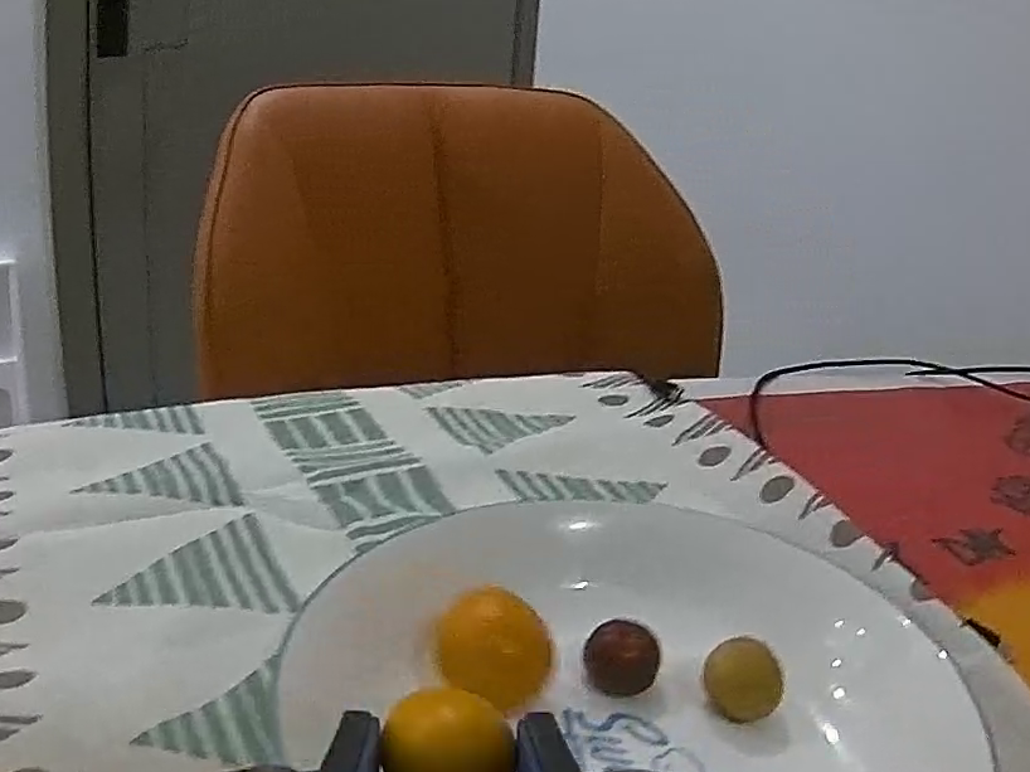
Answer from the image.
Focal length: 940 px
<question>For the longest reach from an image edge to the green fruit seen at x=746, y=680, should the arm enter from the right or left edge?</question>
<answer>left</answer>
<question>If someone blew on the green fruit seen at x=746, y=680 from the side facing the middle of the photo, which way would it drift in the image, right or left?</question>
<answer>right</answer>
